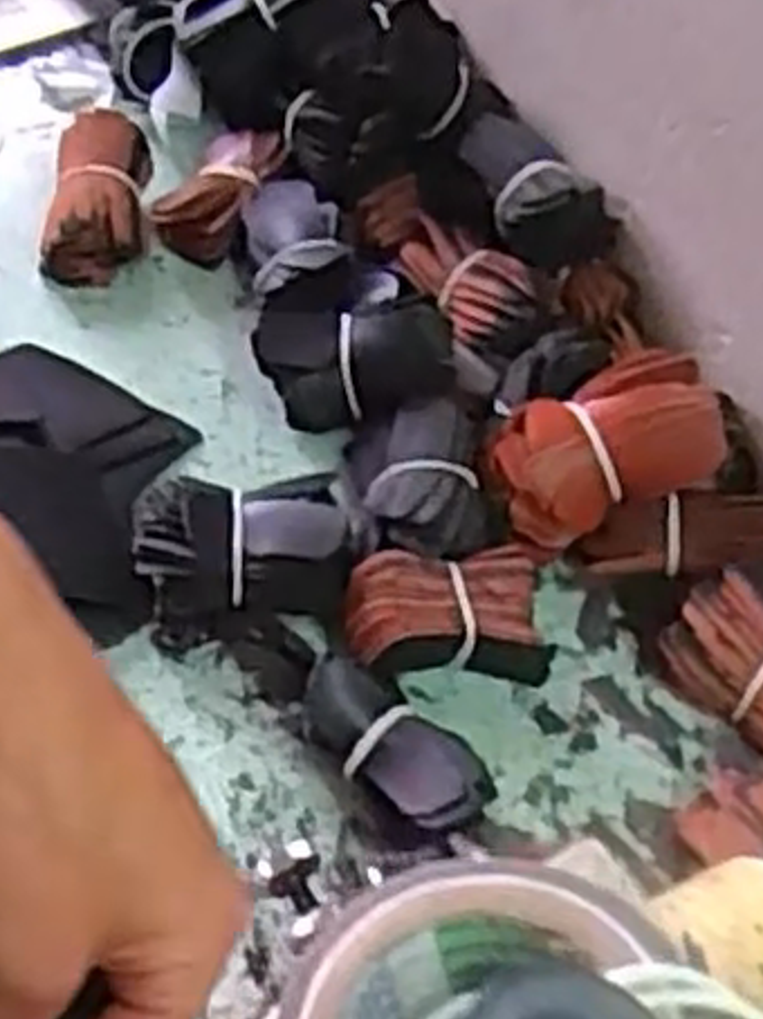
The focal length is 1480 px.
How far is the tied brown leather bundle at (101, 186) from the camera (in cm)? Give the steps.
Edges: (103, 107), (85, 286)
Physical span ≈ 8.5 cm
Span in the image = √((103 − 85)² + (286 − 107)²) = 180 px
Depth = focal length × physical span ÷ span in the image = 1480 × 8.5 ÷ 180 = 69.9 cm
